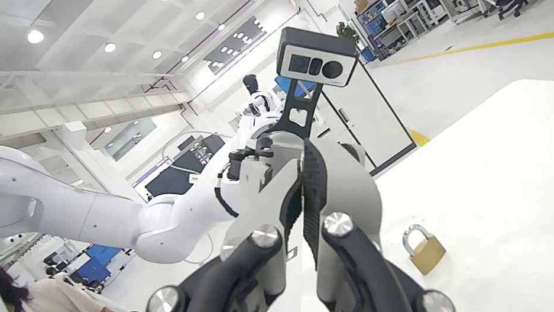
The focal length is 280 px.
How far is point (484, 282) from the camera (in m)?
0.298
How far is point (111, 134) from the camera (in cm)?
583.7
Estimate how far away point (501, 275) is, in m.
0.290
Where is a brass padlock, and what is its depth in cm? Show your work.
Position in the image: (423, 248)
Endpoints: (409, 258), (433, 235)
Apparent span = √((433 - 409)² + (258 - 235)²) = 33 px
Physical span ≈ 4.3 cm
Distance from the camera = focal length · physical span / apparent span = 280 · 4.3 / 33 = 36.5 cm
